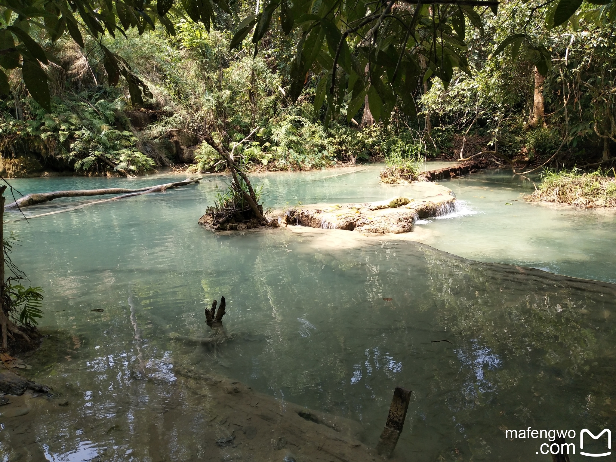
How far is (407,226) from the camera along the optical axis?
7.58 m

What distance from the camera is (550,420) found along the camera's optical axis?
2.55 metres

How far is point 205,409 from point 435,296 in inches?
112

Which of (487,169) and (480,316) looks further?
(487,169)

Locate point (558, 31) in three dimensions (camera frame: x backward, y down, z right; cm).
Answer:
(-918, -425, 533)

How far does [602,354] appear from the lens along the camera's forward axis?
325 centimetres

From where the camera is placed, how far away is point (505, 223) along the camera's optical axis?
813 centimetres

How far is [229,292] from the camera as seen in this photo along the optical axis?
4863mm

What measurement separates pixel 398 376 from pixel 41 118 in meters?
19.1

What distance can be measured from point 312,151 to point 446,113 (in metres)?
7.24

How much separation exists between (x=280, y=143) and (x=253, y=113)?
262 centimetres

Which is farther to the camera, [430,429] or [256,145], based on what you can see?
[256,145]

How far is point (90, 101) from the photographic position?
19.9m

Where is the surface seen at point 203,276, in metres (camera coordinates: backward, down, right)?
(-5.41, 0.57, -1.31)

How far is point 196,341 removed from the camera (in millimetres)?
3615

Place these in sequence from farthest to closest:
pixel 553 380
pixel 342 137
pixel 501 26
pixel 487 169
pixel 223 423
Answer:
pixel 342 137, pixel 487 169, pixel 501 26, pixel 553 380, pixel 223 423

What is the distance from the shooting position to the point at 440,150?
21.2m

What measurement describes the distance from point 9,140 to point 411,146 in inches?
607

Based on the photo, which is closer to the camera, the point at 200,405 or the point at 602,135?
the point at 200,405

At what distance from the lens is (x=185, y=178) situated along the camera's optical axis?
1694cm

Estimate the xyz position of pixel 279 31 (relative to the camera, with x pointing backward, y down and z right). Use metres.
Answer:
(-12.37, -5.72, -0.81)

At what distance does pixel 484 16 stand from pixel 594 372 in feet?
49.0

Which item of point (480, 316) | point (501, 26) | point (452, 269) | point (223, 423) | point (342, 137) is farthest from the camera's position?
point (342, 137)
